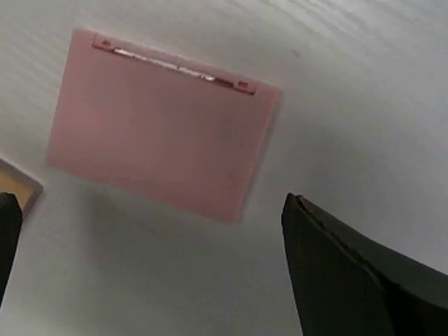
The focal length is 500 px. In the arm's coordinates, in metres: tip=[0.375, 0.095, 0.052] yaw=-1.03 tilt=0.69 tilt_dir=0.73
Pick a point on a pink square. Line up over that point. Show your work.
Pink square: pixel (162, 124)
Where the gripper would land: (166, 178)
Gap right in the picture ≈ -0.001 m
Gap up in the picture ≈ 0.019 m
Picture right, in the arm's axes = (cos(yaw), sin(yaw)) = (cos(-1.03), sin(-1.03)) = (0.515, -0.857)
Picture up, in the arm's axes = (-sin(yaw), cos(yaw)) = (0.857, 0.515)
Move = gap right · picture right + gap up · picture up = -0.001 · (0.515, -0.857) + 0.019 · (0.857, 0.515) = (0.016, 0.011) m
Goal = tip + move = (0.375, 0.095) + (0.016, 0.011) = (0.391, 0.106) m
Length of the move = √(0.016² + 0.011²) = 0.019 m
Lined up already (within 0.02 m)? 0.019 < 0.02, so yes
